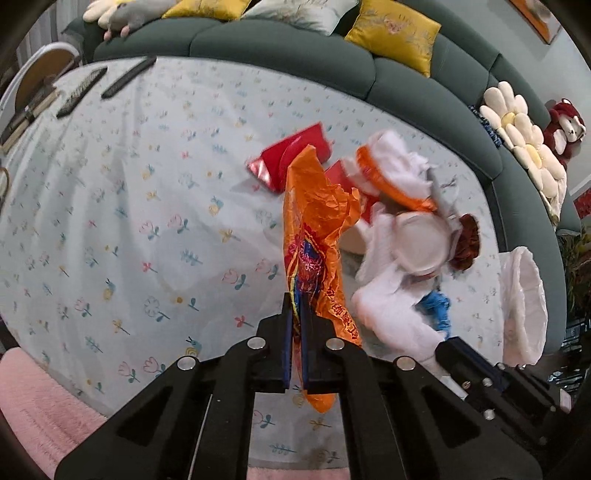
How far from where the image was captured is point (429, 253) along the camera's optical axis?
0.173m

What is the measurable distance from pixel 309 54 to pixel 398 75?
37.0cm

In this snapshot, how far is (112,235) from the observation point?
17.2cm

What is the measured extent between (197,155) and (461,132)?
3.022ft

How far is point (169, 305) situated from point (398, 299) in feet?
0.648

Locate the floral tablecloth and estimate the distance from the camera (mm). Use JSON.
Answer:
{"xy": [129, 222], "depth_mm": 183}

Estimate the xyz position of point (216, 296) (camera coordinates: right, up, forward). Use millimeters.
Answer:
(-67, -48, 179)

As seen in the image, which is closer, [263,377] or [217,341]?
[263,377]

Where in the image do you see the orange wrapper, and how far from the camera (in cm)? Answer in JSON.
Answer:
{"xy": [314, 236], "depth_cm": 14.0}

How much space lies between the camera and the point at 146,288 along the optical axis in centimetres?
16.4

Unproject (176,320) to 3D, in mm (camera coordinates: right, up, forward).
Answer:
(-100, -68, 162)

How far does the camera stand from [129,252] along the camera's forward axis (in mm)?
172

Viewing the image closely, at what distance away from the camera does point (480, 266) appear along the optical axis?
277mm

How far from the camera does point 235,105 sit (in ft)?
0.938

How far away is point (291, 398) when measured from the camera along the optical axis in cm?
15.8

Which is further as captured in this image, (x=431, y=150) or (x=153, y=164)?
(x=431, y=150)

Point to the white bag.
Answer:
(525,307)

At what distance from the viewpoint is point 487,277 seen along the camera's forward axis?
0.272m

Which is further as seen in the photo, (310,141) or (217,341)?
(310,141)

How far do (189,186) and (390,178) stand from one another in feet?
0.655
